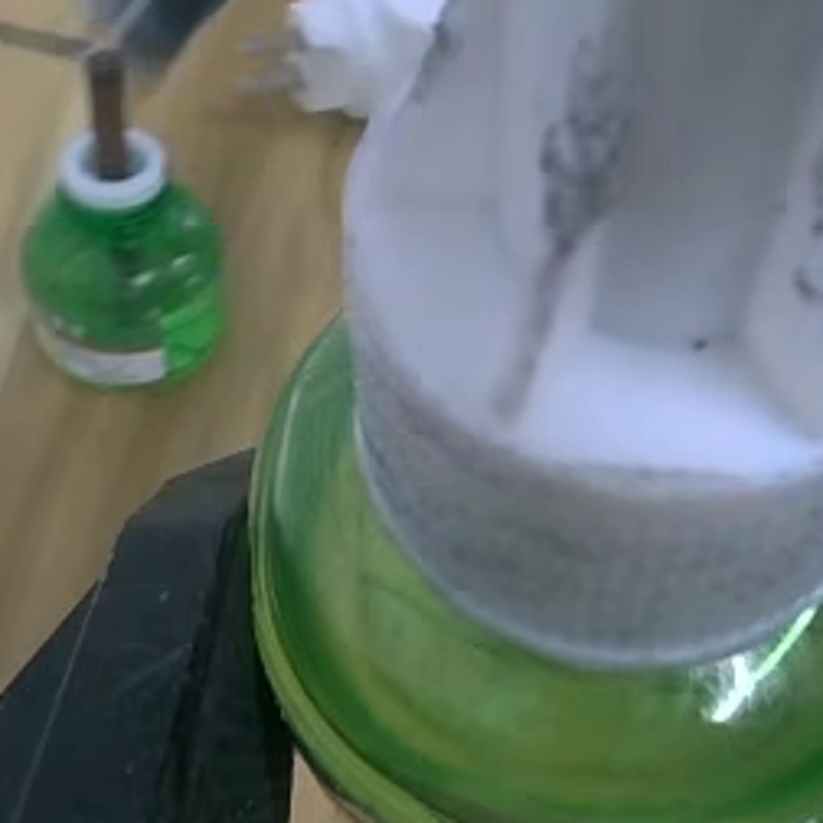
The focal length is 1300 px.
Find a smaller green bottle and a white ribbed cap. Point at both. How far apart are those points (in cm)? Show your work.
Smaller green bottle: at (122, 249), depth: about 28.0 cm
White ribbed cap: at (664, 275), depth: about 5.3 cm
Offset across the image: about 8.3 cm
Depth offset = 28.0 - 5.3 = 22.7 cm
Total distance = sqrt(offset across the image^2 + depth offset^2) = sqrt(8.3^2 + 22.7^2) = 24.2 cm
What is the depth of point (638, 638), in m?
0.064
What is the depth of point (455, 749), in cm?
6.5
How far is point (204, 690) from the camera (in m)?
0.063
